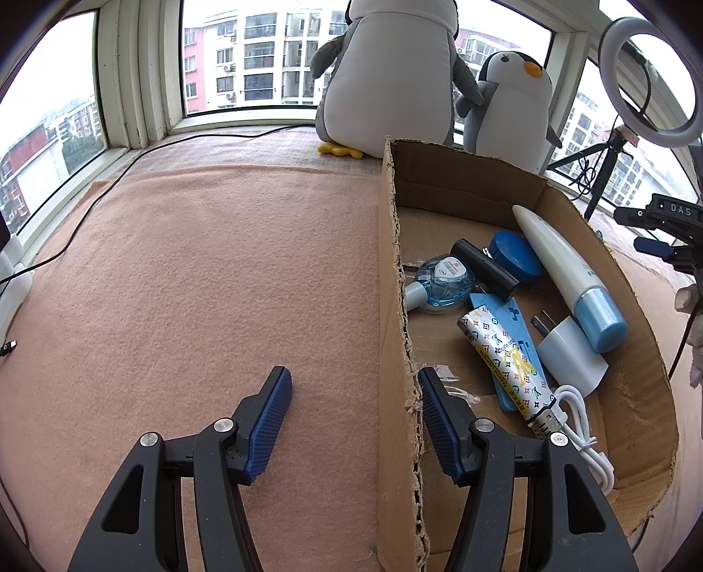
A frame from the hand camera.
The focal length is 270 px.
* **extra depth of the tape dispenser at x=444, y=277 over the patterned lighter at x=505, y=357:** 1.3 inches.
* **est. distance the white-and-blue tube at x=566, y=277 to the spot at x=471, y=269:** 2.6 inches.
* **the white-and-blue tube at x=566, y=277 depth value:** 5.2 inches.
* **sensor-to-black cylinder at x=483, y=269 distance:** 6.2 inches.
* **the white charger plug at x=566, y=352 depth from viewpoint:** 4.6 inches.
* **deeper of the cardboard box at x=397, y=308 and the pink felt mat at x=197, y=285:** The pink felt mat.
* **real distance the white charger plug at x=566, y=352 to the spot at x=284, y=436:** 6.2 inches.
